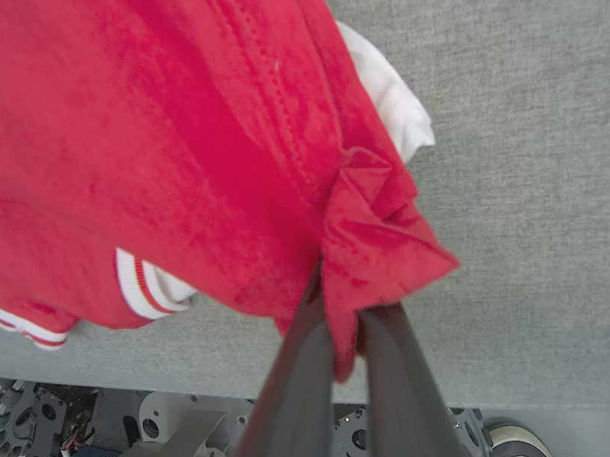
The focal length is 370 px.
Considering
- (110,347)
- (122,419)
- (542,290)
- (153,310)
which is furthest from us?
(122,419)

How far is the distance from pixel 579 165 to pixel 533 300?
0.048 metres

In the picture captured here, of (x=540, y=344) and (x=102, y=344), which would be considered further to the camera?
(x=102, y=344)

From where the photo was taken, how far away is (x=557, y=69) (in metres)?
0.100

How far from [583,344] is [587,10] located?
109 mm

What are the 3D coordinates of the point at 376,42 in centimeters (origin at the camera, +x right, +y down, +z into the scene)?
(2.2, -5.7, 11.0)

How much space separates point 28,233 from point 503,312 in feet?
0.626

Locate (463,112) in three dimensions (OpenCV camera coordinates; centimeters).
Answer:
(5.0, -3.6, 11.0)

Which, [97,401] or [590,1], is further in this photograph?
[97,401]

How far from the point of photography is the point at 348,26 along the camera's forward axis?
11.1cm

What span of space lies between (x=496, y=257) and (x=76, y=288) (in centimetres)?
16.4

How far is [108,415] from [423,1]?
63.5 centimetres

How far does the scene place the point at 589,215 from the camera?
11.0 cm

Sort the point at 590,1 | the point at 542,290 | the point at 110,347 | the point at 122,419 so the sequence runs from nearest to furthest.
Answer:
the point at 590,1, the point at 542,290, the point at 110,347, the point at 122,419

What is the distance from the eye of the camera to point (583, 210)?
110 millimetres

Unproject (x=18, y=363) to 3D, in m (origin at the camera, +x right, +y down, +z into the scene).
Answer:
(-0.157, 0.074, 0.214)

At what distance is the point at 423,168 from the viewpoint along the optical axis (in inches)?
4.68

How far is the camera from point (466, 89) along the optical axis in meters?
0.108

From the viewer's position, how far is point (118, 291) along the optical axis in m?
0.152

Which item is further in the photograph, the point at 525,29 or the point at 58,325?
the point at 58,325

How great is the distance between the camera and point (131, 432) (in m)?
0.540

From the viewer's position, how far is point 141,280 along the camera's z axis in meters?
0.146

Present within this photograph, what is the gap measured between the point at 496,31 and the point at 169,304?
14.7 centimetres
